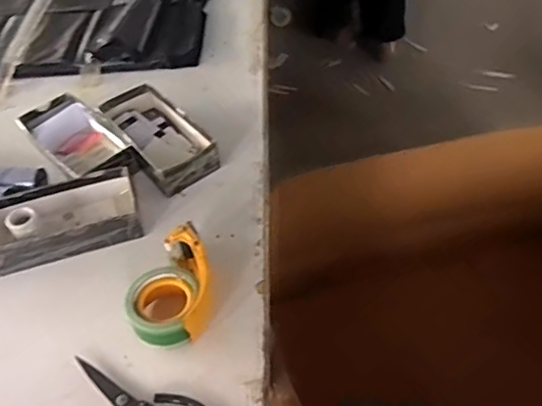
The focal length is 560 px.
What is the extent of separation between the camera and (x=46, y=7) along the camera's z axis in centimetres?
129.4

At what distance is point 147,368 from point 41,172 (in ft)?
1.28

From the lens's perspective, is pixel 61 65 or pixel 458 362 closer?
pixel 61 65

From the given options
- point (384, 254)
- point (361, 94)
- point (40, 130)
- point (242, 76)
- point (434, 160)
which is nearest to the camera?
point (40, 130)

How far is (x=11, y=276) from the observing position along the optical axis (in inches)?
32.02

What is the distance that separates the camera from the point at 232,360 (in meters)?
0.69

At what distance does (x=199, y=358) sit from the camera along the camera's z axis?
2.262 ft

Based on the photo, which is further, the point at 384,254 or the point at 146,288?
the point at 384,254

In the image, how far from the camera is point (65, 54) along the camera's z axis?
114.7 cm

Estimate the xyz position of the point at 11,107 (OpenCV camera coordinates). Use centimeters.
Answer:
(-50.9, -18.7, 108.9)

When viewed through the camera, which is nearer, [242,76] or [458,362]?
[242,76]

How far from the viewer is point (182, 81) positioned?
1.10 meters

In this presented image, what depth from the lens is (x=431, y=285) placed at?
5.292 feet

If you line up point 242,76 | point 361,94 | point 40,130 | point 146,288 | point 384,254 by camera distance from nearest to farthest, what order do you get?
point 146,288 → point 40,130 → point 242,76 → point 384,254 → point 361,94

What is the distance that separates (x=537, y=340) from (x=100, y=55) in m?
1.33

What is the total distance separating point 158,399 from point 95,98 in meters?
0.67

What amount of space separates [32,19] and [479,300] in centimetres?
136.1

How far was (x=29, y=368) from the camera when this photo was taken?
2.292 feet

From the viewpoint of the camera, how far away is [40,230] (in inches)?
30.97

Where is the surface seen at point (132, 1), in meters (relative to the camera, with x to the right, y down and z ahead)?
(-0.307, -0.447, 1.231)

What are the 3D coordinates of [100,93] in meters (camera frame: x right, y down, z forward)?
(-0.339, -0.218, 1.106)

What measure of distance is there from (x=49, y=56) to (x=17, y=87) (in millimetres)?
96

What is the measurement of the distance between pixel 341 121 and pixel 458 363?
138.7cm
